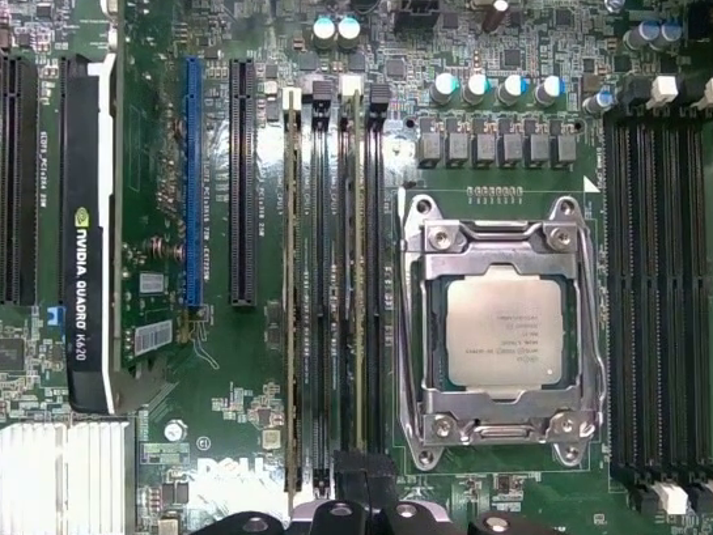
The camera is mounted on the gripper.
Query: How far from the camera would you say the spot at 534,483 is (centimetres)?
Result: about 19.8cm
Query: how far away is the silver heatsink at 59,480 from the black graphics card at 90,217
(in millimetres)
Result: about 108mm
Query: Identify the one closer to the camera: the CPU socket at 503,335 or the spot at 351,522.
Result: the spot at 351,522
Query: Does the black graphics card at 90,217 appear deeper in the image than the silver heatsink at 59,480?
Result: no
